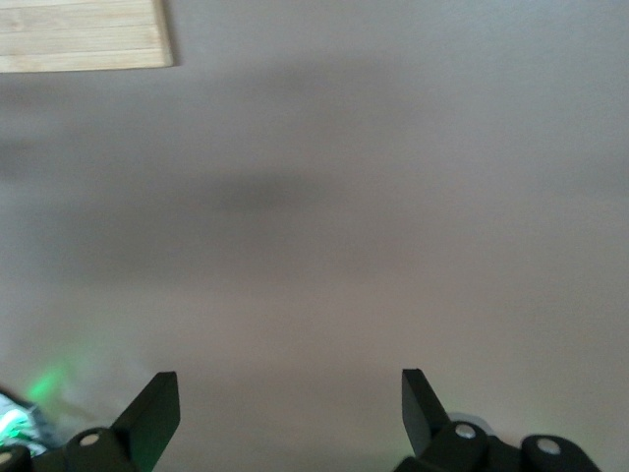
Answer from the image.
distance camera the wooden board at (84, 34)
Reply in plain English.

The wooden board at (84, 34) has a depth from the camera of 40.7 cm.

what is distance of the bare brown table at (324, 216) to the camera
Reply in plain English.

In camera coordinates, the bare brown table at (324, 216) has a depth of 47.3 cm.

How far away does pixel (506, 316) sit from the point where this was shot? Reply in plain English.

The estimated depth of pixel (506, 316) from the camera is 49.0 cm.

From the camera, how far is pixel (441, 92)? Reply in plain English.

The picture puts pixel (441, 92) at a depth of 38.4 cm.

Looking from the camera, how much further away is pixel (553, 416) than pixel (432, 88)? Reply in plain English.

The additional distance from the camera to pixel (553, 416), beyond pixel (432, 88), is 17.2 cm.

